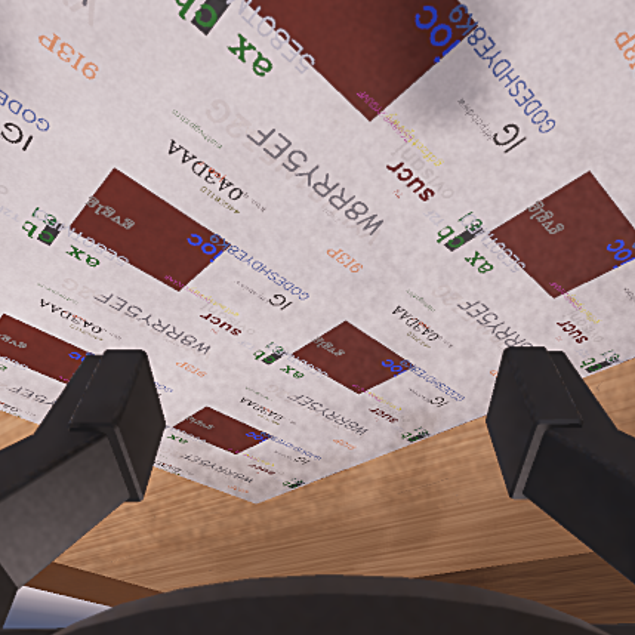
I'd like to know which is nearer the camera: the point at (452, 434) or the point at (8, 123).
Answer: the point at (8, 123)
What's the camera's distance to the point at (43, 401), in mm? A rough figure will do. Spell it out.
Answer: one hundred ninety-seven millimetres
How far is it from the point at (394, 197) over to the point at (452, 434), in mm? A rough figure will do. Spell it out.
Answer: one hundred eleven millimetres
